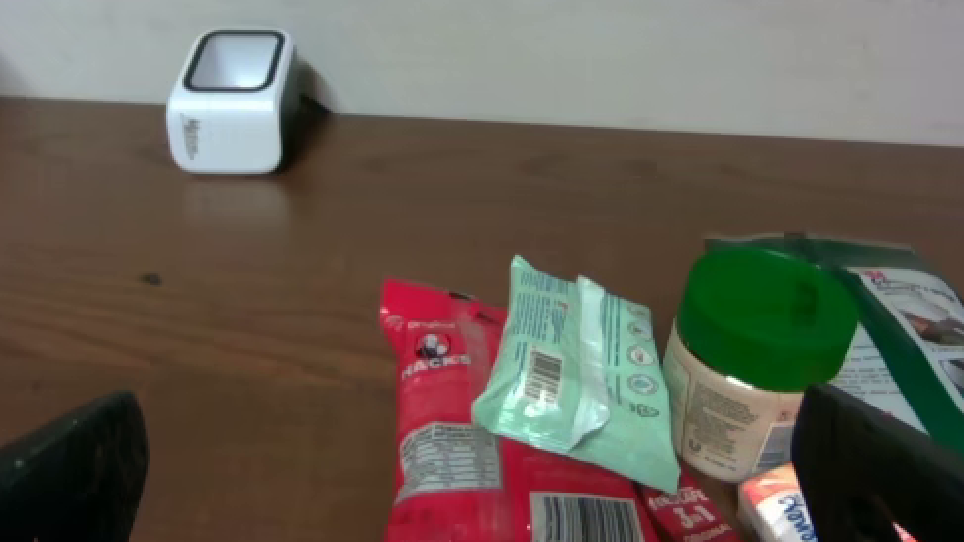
Prompt: The gripper tips — how far from the green lid seen at 769,313? In centimetres, please. A rough figure will do. Spell it out.
Response: nineteen centimetres

Prompt: Looking at the gripper, is the wipes pack seen at 575,400 off to its left or its right?
Response: right

Prompt: What's the distance from my viewpoint to the wipes pack seen at 575,400? In centimetres, please. A rough figure will do. Spell it out.
Response: twenty-five centimetres

